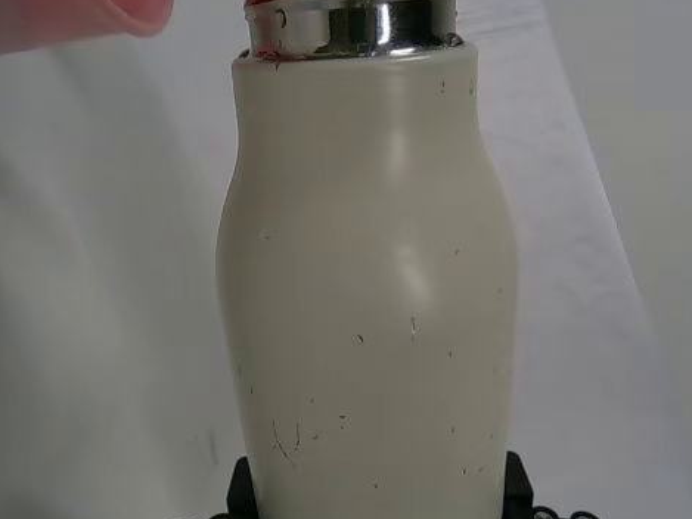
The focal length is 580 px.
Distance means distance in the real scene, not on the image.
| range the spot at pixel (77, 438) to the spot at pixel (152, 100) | 19.5 centimeters. |
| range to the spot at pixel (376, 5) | 9.7 centimeters. |
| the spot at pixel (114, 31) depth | 11.3 centimeters. |
